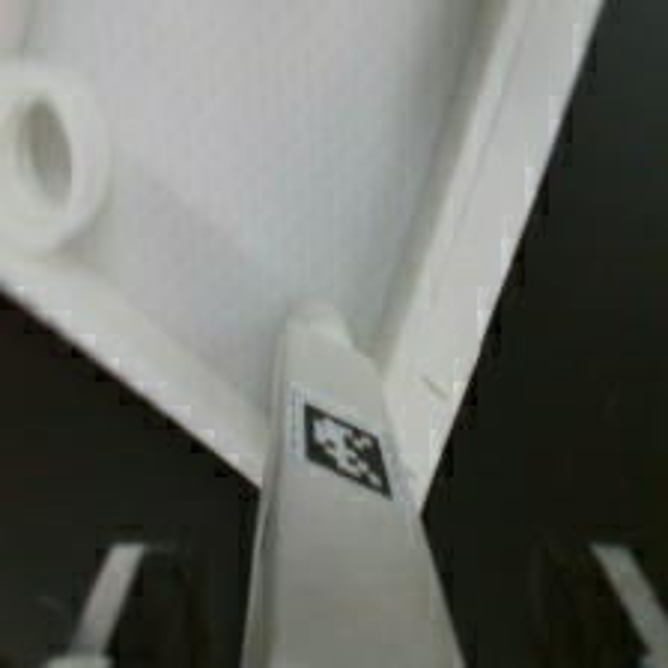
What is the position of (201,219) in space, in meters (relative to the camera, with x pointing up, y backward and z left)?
(0.024, -0.181, 0.053)

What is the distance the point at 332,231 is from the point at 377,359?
34 mm

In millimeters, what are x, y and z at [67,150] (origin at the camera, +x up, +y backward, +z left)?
(36, -171, 98)

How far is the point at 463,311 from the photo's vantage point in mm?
170

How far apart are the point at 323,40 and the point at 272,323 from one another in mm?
64

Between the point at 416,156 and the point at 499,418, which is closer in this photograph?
the point at 416,156

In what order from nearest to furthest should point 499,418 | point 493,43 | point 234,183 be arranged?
point 493,43, point 234,183, point 499,418

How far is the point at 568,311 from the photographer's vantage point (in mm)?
206

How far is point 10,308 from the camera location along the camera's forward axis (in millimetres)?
179

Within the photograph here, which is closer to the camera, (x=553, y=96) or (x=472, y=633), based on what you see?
(x=553, y=96)

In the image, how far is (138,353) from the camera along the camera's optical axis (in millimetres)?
163

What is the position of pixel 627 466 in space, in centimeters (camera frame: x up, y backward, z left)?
(-3.6, -22.1, -13.5)

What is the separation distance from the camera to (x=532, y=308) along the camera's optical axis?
204 mm

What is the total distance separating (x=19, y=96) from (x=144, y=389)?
72 mm

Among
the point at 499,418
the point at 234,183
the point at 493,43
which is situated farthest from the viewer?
the point at 499,418

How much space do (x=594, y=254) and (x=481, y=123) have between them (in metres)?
0.078

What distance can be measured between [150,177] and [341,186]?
7.2cm

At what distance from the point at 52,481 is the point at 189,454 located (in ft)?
0.177

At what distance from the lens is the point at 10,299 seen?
0.178 meters

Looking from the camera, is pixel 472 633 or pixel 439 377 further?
pixel 472 633

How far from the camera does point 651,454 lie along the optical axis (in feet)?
0.728

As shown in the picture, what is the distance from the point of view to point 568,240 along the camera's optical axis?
7.93 inches

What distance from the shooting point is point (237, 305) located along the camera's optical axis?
18.7 centimetres
